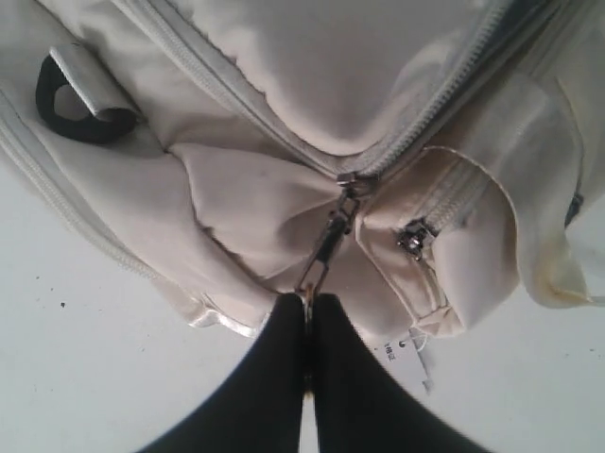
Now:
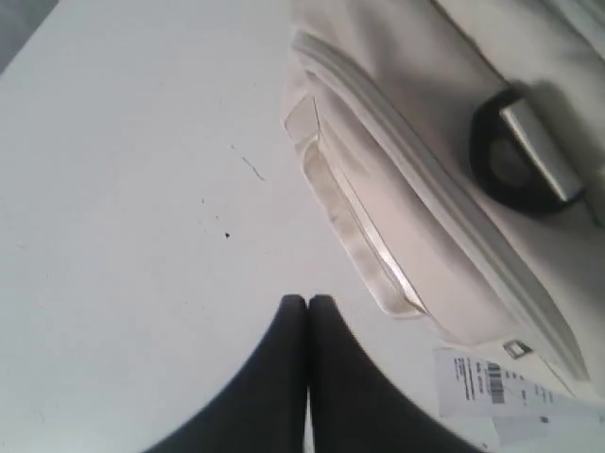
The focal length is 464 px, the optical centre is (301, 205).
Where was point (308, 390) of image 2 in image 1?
on the gripper
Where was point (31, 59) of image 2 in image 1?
out of view
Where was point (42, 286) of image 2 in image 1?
out of view
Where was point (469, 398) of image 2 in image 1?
hidden
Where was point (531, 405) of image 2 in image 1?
hidden
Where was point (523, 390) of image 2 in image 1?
hidden
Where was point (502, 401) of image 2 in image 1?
hidden
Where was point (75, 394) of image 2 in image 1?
out of view
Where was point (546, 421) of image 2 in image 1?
hidden
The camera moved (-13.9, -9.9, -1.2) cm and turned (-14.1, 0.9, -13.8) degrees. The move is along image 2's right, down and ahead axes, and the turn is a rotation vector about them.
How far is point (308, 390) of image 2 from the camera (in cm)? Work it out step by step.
Match in image 1: it moves with the camera, so can't triangulate
Estimated depth ~ 9.4 cm
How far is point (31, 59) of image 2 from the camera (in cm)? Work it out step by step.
Match in image 1: out of view, so can't triangulate
Estimated depth ~ 46.1 cm
